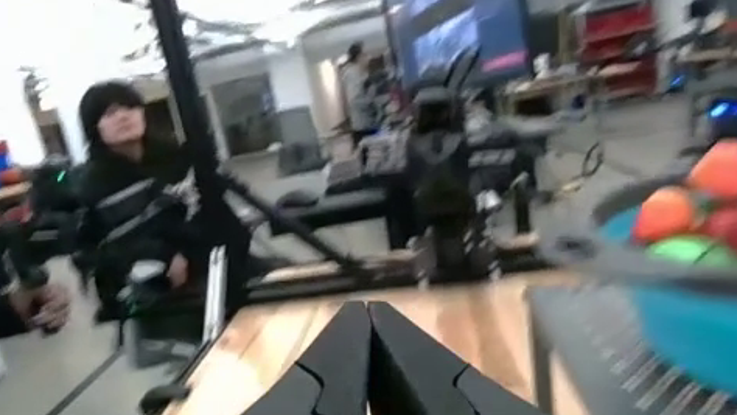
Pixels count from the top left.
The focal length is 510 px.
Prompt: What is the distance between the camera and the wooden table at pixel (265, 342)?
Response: ~0.694 meters

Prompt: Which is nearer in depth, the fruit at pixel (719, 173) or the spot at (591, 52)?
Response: the fruit at pixel (719, 173)

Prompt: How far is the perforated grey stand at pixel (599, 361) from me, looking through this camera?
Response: ~0.297 meters

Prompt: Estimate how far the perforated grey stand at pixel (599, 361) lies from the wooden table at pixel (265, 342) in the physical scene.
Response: ~0.495 meters

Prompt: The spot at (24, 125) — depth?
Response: ~4.299 meters

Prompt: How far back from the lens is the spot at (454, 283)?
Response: ~0.787 meters

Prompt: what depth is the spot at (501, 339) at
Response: ~0.603 meters

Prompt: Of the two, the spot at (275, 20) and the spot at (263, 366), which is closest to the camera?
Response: the spot at (263, 366)

